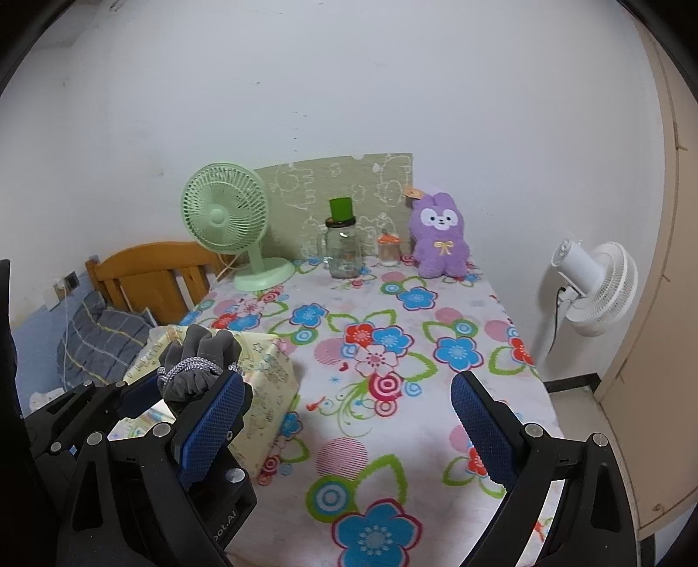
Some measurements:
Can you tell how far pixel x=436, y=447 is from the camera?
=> That's 26.1 cm.
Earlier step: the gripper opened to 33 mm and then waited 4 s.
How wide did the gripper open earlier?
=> It opened to 33 mm.
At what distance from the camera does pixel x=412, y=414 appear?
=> The camera is 30.8 cm from pixel x=412, y=414.
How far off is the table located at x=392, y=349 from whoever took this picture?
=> That's 41.7 cm.
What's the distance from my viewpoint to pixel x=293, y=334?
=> Pixel x=293, y=334 sits about 47.8 cm away.
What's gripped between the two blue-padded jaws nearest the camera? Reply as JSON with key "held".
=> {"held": null}
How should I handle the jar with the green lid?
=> Gently and upright; it looks like glass
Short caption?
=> Open gripper over a flowery tablecloth
